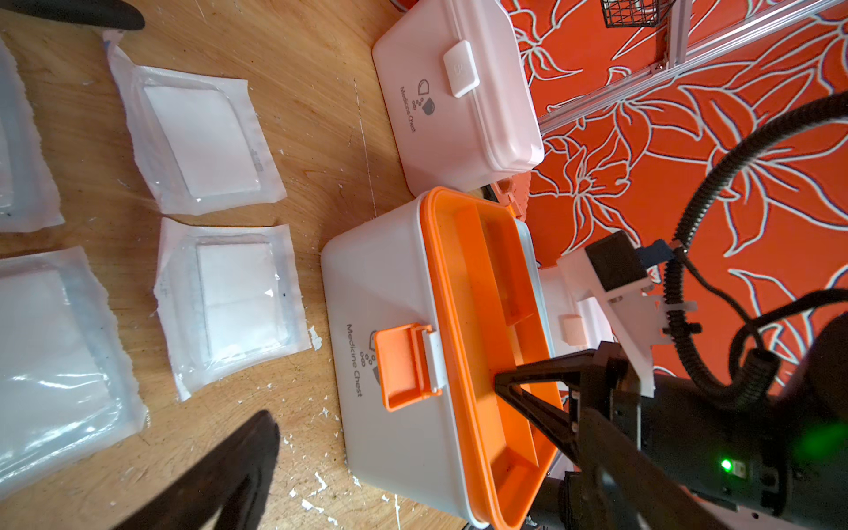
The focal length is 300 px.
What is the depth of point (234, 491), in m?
0.077
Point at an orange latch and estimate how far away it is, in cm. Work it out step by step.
Pixel: (399, 343)
Endpoints: (379, 371), (426, 363)
Apparent size = sqrt((426 - 379)^2 + (371 - 363)^2) = 48 px
Physical size: about 3.1 cm
Depth = focal length * physical size / apparent size = 300 * 3.1 / 48 = 19.4 cm
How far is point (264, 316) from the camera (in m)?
0.224
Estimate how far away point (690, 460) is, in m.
0.167
